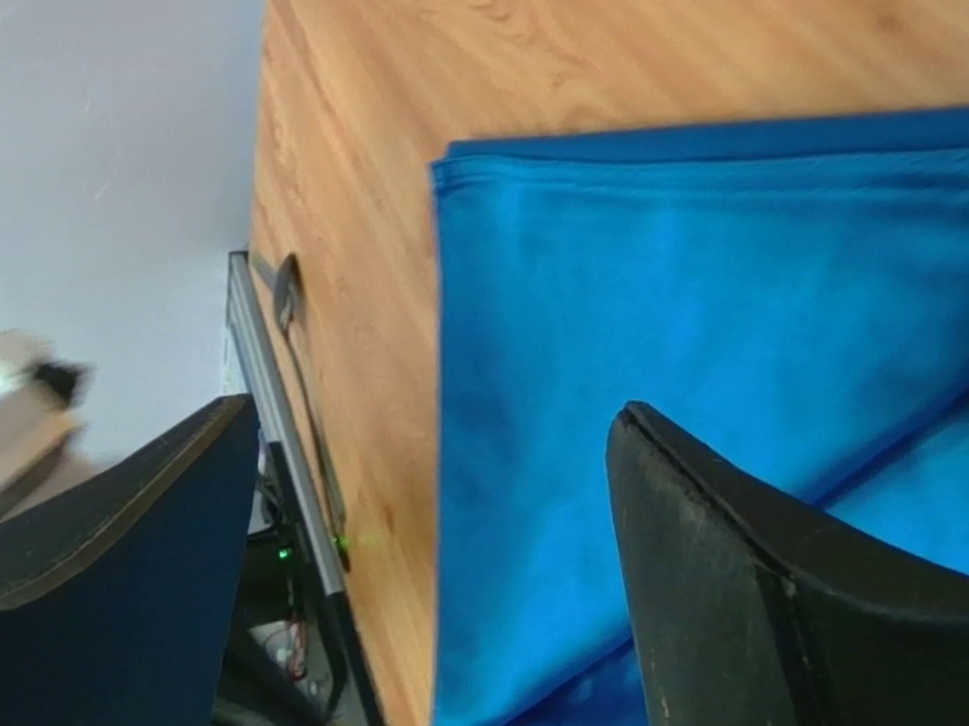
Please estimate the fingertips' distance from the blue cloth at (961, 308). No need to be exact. The fingertips are 9cm from the blue cloth.
